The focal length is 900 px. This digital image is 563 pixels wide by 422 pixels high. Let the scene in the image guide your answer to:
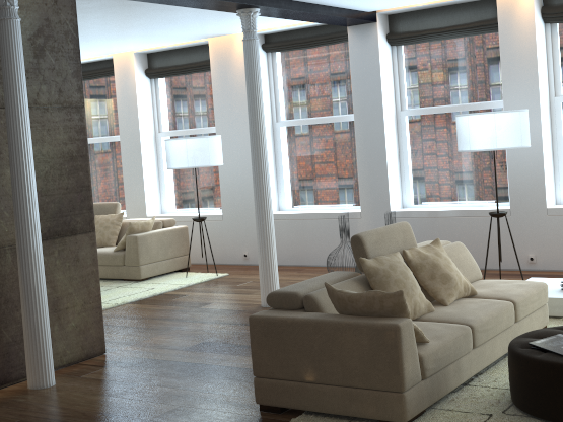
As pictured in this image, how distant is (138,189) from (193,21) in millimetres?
3550

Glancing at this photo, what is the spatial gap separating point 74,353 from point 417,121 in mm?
5356

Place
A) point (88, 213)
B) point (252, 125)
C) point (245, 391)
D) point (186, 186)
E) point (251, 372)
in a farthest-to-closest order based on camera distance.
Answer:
point (186, 186) > point (252, 125) > point (88, 213) > point (251, 372) > point (245, 391)

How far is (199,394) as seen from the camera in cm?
593

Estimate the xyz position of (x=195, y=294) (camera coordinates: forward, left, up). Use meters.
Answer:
(9.85, 0.94, -0.91)

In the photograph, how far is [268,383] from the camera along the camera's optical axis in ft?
17.6

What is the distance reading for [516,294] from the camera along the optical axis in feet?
21.4

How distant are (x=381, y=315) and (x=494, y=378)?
1.13 meters

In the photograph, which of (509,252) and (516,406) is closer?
(516,406)

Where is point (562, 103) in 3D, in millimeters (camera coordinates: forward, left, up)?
(9744, -3021, 1154)

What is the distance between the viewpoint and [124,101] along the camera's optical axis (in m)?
12.8

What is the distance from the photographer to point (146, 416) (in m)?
5.51

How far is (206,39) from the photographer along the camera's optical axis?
38.9ft

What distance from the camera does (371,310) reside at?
5.06 meters

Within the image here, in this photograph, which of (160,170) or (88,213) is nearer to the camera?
(88,213)

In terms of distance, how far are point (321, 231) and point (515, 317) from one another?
16.3ft

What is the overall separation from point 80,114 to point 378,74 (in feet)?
14.7

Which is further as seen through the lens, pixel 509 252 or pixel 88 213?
pixel 509 252

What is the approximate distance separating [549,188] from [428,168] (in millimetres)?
1505

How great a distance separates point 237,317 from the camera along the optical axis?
842cm

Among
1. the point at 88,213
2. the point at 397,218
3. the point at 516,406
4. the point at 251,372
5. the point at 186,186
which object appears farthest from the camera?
the point at 186,186

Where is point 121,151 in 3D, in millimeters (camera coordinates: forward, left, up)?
(12891, 2313, 856)

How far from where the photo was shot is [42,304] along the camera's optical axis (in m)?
6.33
